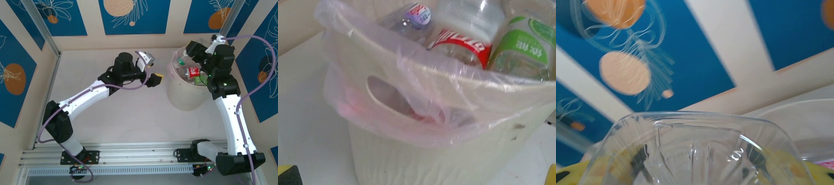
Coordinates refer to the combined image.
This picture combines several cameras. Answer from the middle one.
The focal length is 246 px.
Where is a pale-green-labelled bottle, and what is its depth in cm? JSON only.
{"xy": [525, 46], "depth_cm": 23.8}
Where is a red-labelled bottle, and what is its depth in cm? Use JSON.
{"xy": [459, 44], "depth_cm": 23.4}
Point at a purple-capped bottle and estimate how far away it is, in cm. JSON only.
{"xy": [418, 14], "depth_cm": 28.0}
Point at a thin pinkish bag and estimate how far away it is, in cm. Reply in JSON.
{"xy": [375, 62], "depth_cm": 16.9}
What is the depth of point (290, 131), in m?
0.444
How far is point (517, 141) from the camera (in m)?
0.224
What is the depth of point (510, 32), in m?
0.256
